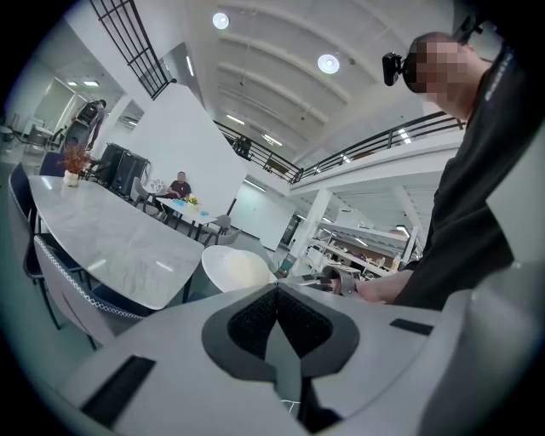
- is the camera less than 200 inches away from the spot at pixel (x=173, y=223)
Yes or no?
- yes
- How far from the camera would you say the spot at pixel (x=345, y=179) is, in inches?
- 88.9 inches from the camera.
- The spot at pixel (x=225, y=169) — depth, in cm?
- Around 310.9 centimetres.
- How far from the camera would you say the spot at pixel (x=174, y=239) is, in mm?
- Approximately 647 millimetres.
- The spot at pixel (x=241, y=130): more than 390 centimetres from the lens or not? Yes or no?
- yes
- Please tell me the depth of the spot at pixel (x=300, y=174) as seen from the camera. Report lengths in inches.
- The depth is 203.5 inches.
